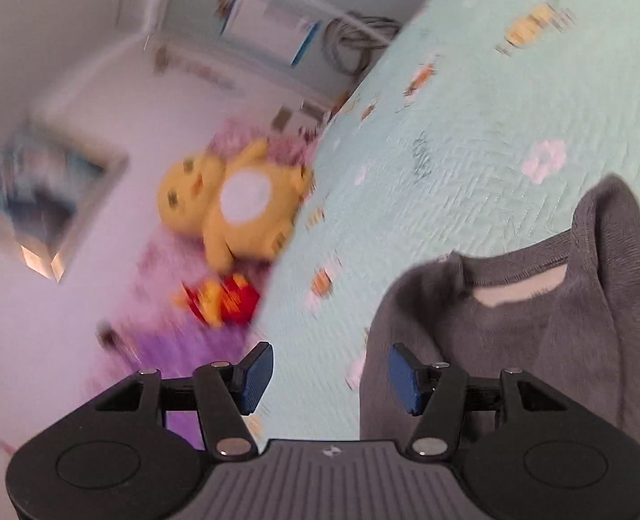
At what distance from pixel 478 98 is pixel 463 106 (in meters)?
0.04

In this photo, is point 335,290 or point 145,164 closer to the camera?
point 335,290

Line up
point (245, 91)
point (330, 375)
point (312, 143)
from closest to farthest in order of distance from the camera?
point (330, 375) → point (312, 143) → point (245, 91)

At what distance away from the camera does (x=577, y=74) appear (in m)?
0.22

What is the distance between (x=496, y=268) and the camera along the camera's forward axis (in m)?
0.23

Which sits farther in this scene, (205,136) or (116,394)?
(205,136)

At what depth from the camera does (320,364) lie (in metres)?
0.51

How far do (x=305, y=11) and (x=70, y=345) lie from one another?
2.30 metres

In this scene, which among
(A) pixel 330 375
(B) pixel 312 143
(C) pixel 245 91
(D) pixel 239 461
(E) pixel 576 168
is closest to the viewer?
(D) pixel 239 461

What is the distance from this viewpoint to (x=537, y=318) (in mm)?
182

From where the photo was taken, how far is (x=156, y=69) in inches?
71.72

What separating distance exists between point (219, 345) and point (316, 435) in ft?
2.44

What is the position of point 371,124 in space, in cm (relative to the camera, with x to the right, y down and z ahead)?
(13.7, -37.2, 85.6)

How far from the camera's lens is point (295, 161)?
5.036 ft

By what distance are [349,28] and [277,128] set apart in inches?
32.93

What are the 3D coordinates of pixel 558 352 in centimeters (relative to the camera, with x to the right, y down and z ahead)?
(12.6, 4.8, 13.9)

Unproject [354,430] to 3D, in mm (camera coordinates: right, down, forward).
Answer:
(37, 192, 343)

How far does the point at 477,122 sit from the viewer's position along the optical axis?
370 mm

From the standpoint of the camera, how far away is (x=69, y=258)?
1254mm

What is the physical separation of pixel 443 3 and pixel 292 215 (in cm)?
93.5

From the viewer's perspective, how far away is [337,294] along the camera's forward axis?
1.853 feet

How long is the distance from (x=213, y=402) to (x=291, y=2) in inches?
93.12
